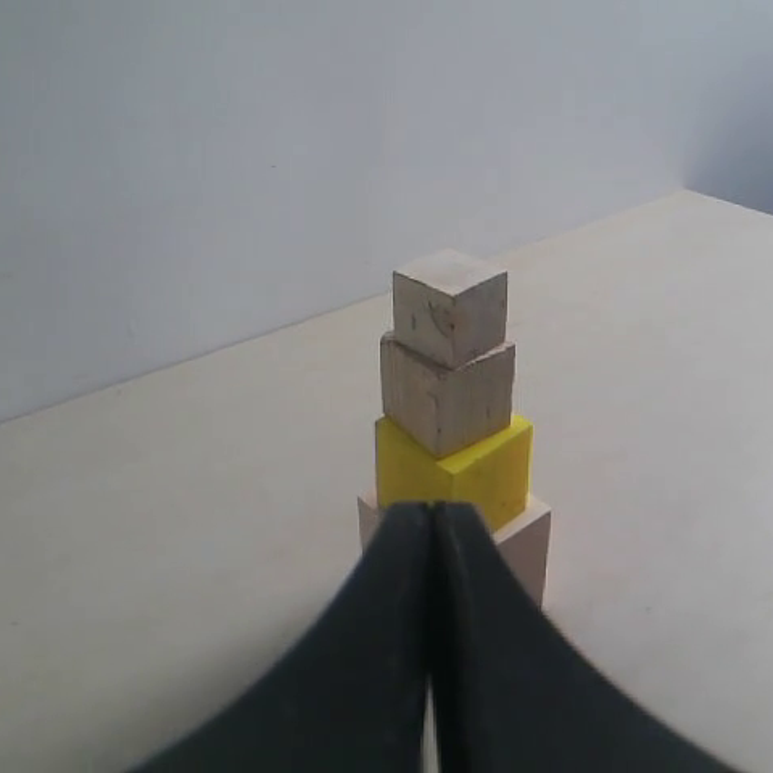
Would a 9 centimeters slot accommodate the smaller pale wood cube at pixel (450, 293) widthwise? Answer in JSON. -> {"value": true}
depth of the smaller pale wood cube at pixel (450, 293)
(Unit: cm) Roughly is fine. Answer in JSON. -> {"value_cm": 35}
